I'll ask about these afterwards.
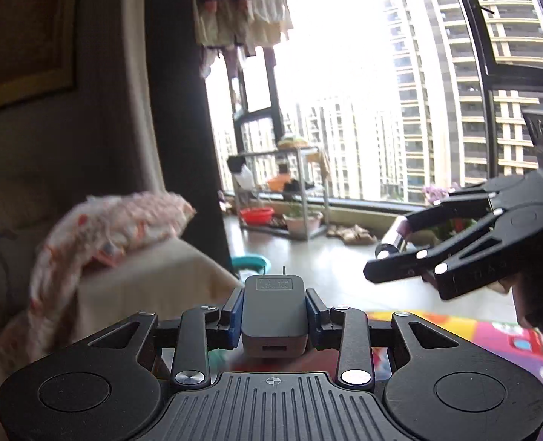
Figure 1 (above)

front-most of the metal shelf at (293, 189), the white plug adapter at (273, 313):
The white plug adapter
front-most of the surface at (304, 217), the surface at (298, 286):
The surface at (298, 286)
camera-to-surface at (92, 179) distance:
0.94 meters
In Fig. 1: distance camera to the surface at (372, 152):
2.30 meters
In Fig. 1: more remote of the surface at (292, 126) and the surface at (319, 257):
The surface at (292, 126)
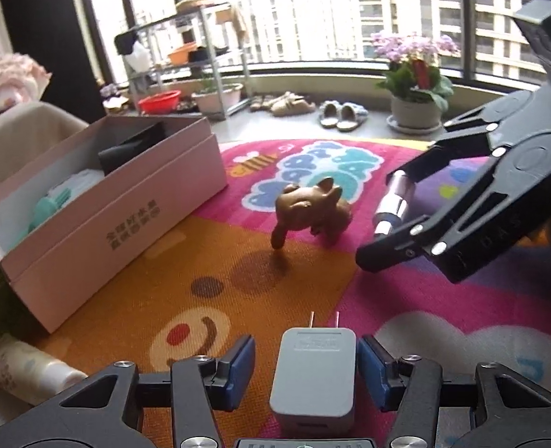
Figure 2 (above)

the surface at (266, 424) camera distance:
0.14 meters
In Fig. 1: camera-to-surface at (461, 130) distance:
1.68 meters
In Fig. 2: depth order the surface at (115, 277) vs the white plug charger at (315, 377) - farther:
The surface at (115, 277)
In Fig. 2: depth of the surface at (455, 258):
0.14 meters
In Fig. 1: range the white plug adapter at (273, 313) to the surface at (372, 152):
2.43 meters
